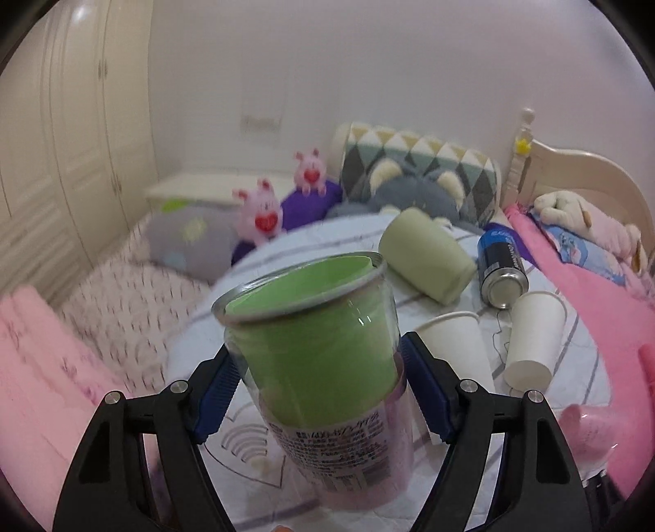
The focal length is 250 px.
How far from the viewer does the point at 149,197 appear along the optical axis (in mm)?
1176

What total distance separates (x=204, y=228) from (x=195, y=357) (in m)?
0.828

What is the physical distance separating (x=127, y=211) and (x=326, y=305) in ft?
6.313

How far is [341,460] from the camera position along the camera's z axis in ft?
0.239

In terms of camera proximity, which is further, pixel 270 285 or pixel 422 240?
pixel 422 240

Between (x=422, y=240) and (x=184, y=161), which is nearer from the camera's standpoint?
(x=422, y=240)

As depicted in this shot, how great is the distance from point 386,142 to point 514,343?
94.2 centimetres

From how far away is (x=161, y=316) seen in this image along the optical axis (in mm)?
733

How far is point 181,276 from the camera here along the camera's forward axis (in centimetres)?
89.2

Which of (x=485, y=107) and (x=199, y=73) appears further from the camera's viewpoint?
(x=199, y=73)

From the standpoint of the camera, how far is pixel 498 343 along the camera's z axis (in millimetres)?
218

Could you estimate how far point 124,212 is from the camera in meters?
1.328

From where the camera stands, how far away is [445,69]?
72.5 cm

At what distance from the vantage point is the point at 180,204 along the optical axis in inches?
40.54

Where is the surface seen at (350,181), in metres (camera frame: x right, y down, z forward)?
(0.112, -0.348, 0.965)

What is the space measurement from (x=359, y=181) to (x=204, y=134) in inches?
40.60

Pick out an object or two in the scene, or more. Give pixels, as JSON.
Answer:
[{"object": "clear plastic cup", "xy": [324, 356]}]

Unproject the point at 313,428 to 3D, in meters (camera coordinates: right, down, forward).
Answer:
(-0.003, 0.052, 0.071)
